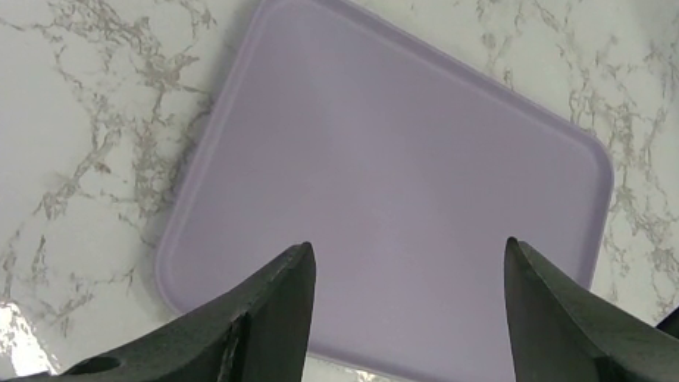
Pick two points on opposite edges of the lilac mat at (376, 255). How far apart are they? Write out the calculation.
Real size ≈ 22.3 cm
Edges: (332, 360), (458, 62)
Size in the image = √((458 − 332)² + (360 − 62)²) = 324 px
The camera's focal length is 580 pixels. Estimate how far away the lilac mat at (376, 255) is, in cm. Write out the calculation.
Distance from the camera = focal length × real size / size in the image = 580 × 22.3 / 324 = 39.9 cm
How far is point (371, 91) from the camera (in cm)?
39.1
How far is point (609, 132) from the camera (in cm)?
49.3
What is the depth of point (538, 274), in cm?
11.5
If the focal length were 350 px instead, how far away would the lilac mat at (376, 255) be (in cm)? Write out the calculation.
Distance from the camera = focal length × real size / size in the image = 350 × 22.3 / 324 = 24.1 cm
